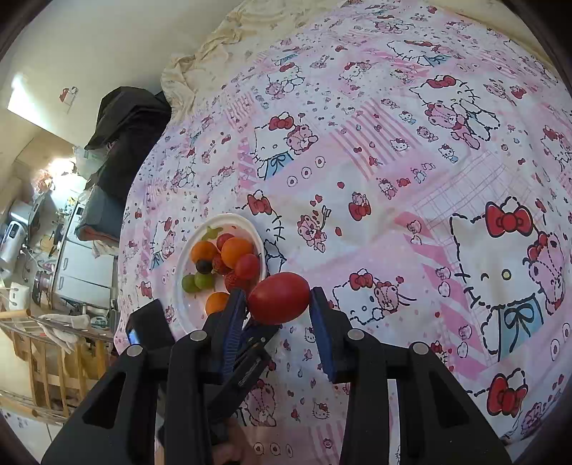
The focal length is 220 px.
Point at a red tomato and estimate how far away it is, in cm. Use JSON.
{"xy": [279, 299], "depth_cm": 11.3}
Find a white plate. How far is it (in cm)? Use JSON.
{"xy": [189, 306], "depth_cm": 33.8}
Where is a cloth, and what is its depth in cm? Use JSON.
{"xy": [402, 141], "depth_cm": 19.8}
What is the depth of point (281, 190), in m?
0.286
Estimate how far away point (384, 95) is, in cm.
22.7
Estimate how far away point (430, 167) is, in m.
0.173
